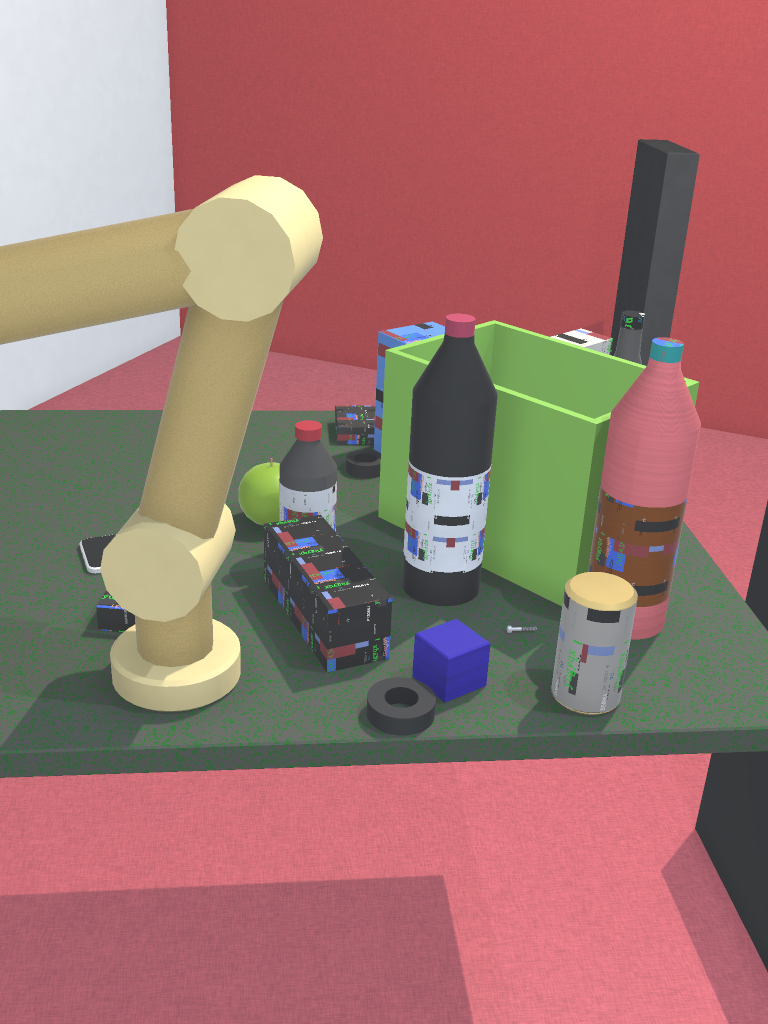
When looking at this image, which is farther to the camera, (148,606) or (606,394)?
(606,394)

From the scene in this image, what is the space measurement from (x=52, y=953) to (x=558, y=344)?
1.35 metres

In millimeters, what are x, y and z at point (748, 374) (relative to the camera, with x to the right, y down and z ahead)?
(1360, -513, 4046)

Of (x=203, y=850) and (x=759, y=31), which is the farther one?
(x=759, y=31)

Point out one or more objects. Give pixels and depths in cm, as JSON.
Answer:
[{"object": "cube", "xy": [451, 659], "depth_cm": 100.8}, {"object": "bottle", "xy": [647, 484], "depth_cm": 106.3}]

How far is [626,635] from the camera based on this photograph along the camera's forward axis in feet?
3.24

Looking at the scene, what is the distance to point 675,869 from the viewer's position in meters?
2.09

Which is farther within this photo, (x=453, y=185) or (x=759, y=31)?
(x=453, y=185)

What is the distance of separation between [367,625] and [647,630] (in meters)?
0.30

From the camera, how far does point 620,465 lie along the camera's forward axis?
107.1 centimetres

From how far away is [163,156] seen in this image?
14.912 ft

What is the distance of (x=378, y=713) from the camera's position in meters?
0.98

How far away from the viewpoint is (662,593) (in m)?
1.13

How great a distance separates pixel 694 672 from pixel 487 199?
3358 mm

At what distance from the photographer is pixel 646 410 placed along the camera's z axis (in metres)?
1.04

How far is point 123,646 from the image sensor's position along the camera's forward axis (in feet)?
3.38

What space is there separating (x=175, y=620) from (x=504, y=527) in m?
0.41

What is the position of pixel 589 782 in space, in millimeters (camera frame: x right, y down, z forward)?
(438, 576, 2310)
